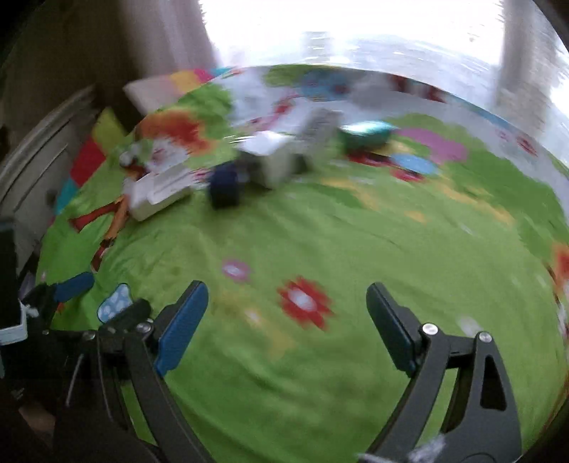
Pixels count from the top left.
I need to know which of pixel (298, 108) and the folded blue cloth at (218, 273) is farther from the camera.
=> I can't spot any folded blue cloth.
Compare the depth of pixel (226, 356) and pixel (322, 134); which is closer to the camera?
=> Between pixel (226, 356) and pixel (322, 134), the one more in the foreground is pixel (226, 356).
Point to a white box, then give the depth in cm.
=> (156, 192), 21 cm
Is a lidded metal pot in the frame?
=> no
